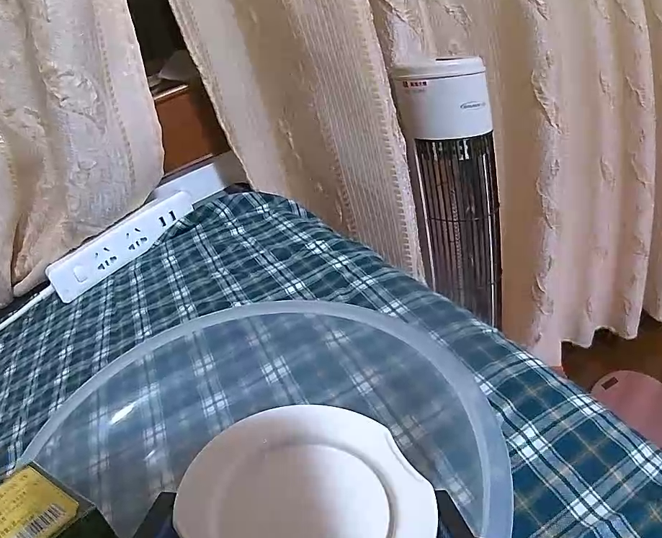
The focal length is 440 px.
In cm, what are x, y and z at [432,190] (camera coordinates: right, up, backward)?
(13.3, 10.8, -57.5)

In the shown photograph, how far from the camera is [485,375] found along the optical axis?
0.637 ft

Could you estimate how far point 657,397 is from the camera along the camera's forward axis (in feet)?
3.05

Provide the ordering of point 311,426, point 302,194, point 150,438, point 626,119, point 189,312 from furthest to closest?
point 626,119
point 302,194
point 189,312
point 150,438
point 311,426

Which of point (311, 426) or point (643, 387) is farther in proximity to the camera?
point (643, 387)

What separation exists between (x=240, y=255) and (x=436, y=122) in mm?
296

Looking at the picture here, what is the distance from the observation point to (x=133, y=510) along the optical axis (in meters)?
0.17

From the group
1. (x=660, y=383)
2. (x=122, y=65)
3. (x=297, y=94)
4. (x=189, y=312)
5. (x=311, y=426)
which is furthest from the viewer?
(x=660, y=383)

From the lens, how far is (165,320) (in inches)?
12.64

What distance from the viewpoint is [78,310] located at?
15.97 inches

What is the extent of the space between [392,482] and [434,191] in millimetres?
515

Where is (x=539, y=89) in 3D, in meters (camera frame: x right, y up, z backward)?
(0.332, 0.311, -0.627)

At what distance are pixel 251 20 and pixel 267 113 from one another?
13.2cm

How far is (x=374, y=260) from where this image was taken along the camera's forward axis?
1.043ft

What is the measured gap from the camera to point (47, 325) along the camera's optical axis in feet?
1.31

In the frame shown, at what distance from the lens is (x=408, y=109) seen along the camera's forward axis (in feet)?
1.68

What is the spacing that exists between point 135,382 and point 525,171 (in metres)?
0.72

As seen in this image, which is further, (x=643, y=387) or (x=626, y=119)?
(x=643, y=387)

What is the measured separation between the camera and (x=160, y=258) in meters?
0.44

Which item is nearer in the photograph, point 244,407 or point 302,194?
point 244,407

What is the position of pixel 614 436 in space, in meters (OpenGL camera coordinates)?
(0.119, -0.061, -0.148)

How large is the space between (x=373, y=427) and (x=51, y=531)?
101 millimetres

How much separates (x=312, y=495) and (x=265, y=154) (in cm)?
52.7
